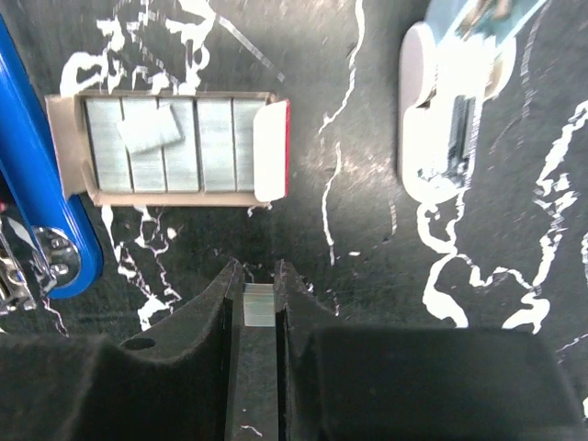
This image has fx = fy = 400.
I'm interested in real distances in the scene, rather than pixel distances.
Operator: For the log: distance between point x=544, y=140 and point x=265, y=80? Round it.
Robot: 0.11 m.
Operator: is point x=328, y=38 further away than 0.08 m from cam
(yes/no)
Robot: Yes.
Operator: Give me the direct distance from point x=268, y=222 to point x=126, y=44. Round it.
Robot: 0.09 m.
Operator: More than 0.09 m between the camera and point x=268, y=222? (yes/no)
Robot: Yes.
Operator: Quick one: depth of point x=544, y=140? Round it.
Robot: 0.16 m.
